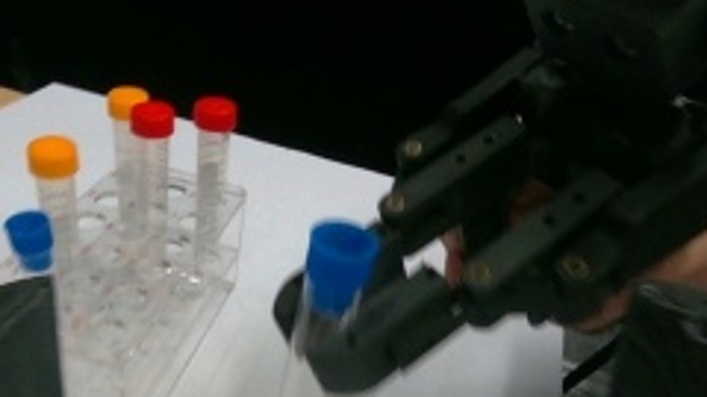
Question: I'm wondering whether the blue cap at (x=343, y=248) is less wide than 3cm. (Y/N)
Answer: Y

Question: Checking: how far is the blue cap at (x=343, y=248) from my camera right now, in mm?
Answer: roughly 156mm

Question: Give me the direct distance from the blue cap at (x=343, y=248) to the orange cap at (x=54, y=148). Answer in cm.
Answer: roughly 17.0cm

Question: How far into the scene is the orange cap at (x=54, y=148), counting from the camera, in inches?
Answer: roughly 10.8in

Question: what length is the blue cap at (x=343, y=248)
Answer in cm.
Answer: roughly 2.2cm

